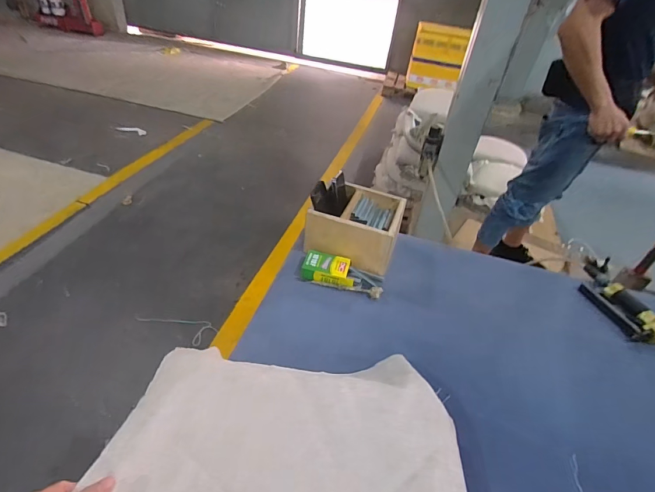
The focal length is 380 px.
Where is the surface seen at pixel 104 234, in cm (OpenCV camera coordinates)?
(-120.3, -6.4, 203.3)

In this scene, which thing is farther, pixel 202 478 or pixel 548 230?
pixel 548 230

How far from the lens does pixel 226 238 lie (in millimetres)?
2169

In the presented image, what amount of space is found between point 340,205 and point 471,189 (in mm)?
1611

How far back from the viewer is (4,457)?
5.056 ft

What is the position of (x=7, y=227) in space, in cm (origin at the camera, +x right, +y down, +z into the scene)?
(-177.6, -10.2, 209.5)

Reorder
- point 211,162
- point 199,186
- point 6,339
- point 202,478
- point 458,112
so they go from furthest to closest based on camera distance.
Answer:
point 211,162, point 199,186, point 6,339, point 458,112, point 202,478

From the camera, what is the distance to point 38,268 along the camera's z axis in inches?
70.77

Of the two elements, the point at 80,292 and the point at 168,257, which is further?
the point at 168,257

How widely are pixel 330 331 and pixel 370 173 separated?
204.7cm

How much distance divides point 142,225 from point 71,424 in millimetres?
1024

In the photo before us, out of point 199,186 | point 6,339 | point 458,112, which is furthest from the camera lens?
point 199,186

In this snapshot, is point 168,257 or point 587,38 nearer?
point 587,38

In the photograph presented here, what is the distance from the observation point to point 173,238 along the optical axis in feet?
6.908

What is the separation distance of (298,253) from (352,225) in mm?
174

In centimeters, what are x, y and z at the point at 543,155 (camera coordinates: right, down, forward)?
(73.1, -30.4, 127.5)

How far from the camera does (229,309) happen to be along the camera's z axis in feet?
5.967

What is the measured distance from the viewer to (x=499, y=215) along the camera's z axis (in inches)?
57.01

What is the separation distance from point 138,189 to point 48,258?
0.683 meters

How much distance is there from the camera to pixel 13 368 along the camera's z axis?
1616 mm

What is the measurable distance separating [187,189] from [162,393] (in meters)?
2.008

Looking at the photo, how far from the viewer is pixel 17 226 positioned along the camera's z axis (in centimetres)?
211.7

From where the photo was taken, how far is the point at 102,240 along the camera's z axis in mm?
1989
